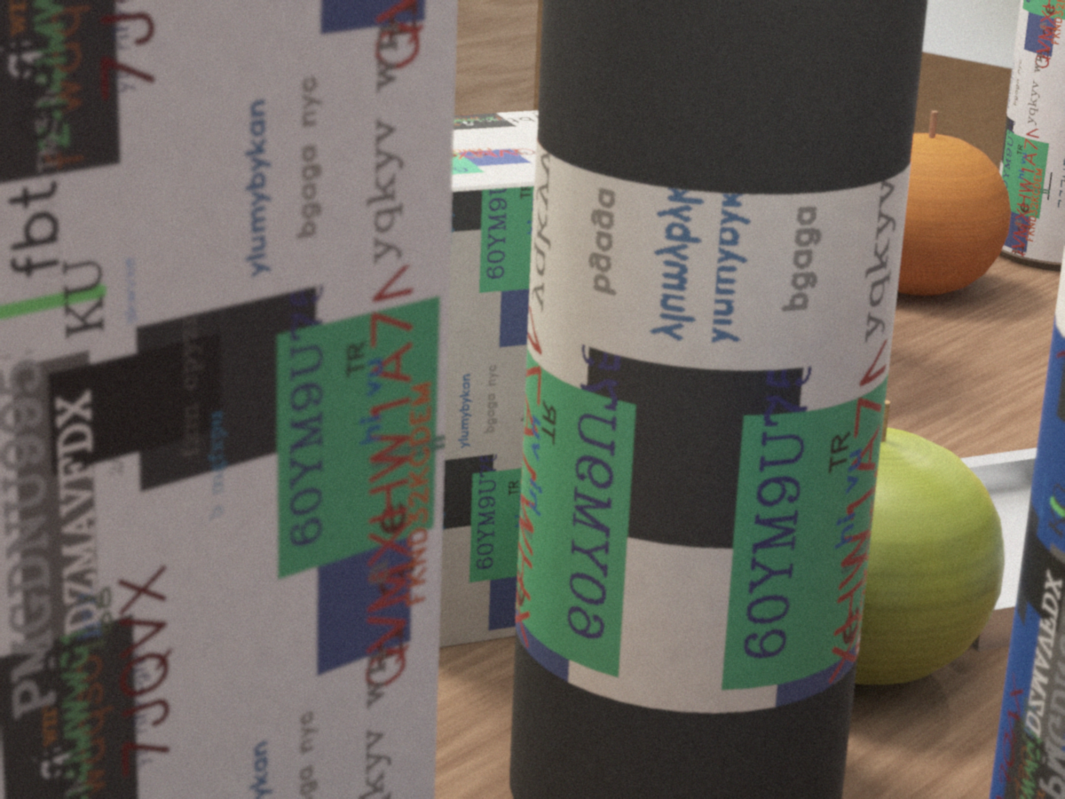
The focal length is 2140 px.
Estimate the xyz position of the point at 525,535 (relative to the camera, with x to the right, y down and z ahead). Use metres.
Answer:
(-0.001, 0.029, 0.457)

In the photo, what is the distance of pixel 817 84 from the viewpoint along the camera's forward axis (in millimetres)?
396

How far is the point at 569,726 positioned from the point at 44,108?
248mm

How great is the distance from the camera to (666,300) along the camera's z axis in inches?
16.17

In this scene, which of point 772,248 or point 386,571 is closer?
point 386,571

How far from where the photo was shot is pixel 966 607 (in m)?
0.513

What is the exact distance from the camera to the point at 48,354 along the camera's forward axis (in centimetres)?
24.5

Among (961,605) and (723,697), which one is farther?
(961,605)

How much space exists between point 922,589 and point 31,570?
29.6cm

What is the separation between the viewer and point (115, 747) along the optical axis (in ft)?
0.884

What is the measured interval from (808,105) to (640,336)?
0.181ft

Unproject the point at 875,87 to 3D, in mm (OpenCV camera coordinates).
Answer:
(65, -59, 404)

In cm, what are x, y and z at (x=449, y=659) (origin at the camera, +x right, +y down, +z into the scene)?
(-2.1, 6.6, 54.2)

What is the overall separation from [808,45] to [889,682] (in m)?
0.192

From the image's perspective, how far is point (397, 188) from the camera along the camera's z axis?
0.900ft

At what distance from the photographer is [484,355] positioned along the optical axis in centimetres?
52.2

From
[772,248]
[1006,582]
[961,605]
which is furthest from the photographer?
[1006,582]

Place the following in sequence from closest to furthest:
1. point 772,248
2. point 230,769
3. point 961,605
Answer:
point 230,769 < point 772,248 < point 961,605

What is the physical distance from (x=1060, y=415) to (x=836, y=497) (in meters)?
0.105

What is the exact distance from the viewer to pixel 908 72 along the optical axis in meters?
0.412

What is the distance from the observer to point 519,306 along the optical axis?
0.521m

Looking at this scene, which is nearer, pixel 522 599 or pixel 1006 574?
pixel 522 599

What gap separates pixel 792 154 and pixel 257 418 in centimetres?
16.2
